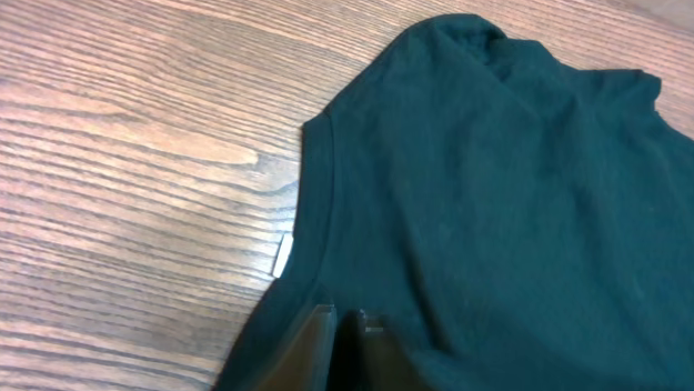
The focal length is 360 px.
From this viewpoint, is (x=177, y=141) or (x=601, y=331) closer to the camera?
(x=177, y=141)

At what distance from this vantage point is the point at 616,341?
25.0 cm

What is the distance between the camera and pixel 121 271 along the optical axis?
0.643ft

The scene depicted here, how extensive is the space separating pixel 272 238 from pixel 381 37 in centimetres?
17.1

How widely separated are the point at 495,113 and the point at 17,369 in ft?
1.055

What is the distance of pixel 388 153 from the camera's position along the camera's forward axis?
0.244 m

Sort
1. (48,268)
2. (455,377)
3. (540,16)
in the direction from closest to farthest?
(48,268) → (455,377) → (540,16)

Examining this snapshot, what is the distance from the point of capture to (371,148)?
0.800 ft

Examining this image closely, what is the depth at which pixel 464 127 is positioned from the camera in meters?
0.260

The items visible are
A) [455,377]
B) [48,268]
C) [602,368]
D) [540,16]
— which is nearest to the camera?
[48,268]

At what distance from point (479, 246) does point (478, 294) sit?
0.032 meters

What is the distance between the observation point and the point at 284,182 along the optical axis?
22.8 cm

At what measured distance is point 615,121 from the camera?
29.7 centimetres

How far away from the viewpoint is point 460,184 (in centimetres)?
24.9

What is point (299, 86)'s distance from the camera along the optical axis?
0.247 meters

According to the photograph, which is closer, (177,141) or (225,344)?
(225,344)

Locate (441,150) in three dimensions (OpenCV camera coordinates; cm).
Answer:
(6.6, -3.2, 25.3)

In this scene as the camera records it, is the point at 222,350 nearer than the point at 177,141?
Yes

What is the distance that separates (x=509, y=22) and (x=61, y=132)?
33.8 cm

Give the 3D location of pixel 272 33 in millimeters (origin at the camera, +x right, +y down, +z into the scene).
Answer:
(-52, -113, 252)

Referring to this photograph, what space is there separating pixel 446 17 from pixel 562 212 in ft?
0.568

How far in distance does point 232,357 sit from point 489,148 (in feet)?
0.709

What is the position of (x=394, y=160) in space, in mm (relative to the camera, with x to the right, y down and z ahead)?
(32, -24, 243)
